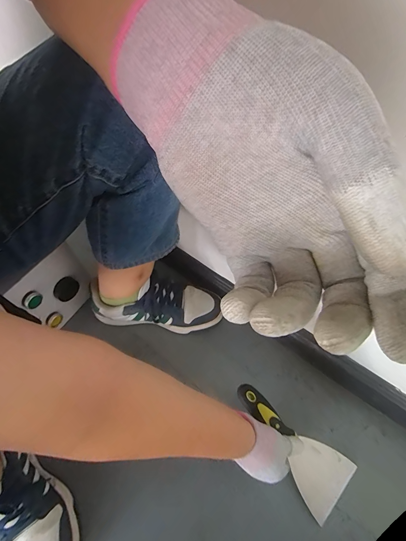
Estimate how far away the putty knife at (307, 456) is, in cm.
44.4
